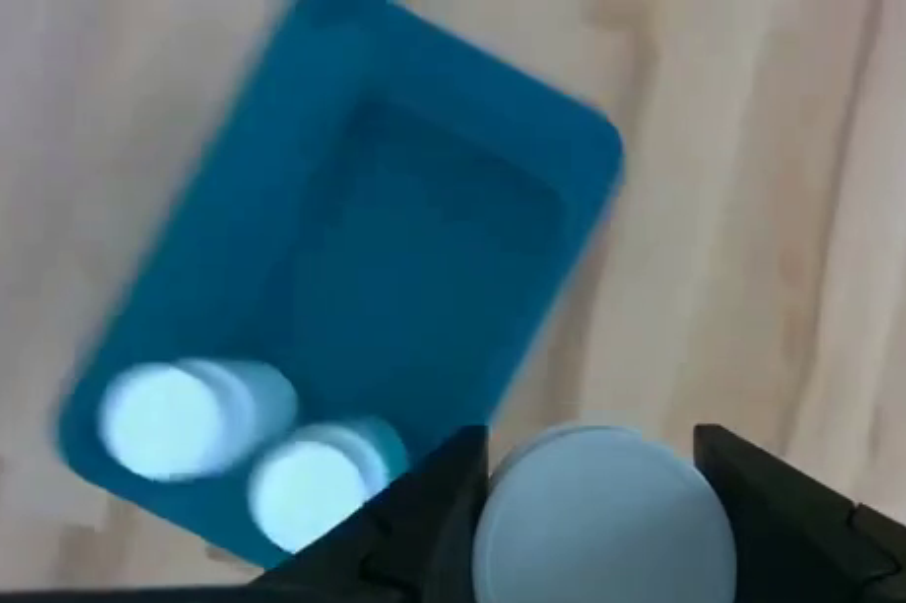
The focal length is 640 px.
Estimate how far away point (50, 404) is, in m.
0.267
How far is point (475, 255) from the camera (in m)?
0.277
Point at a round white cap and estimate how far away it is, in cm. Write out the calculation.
Pixel: (601, 544)
Edges: (476, 554), (733, 577)
Apparent span = sqrt((733 - 476)**2 + (577 - 554)**2) = 258 px
Real span ~ 3.3 cm
Depth = focal length * real span / apparent span = 640 * 3.3 / 258 = 8.2 cm
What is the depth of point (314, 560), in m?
0.064
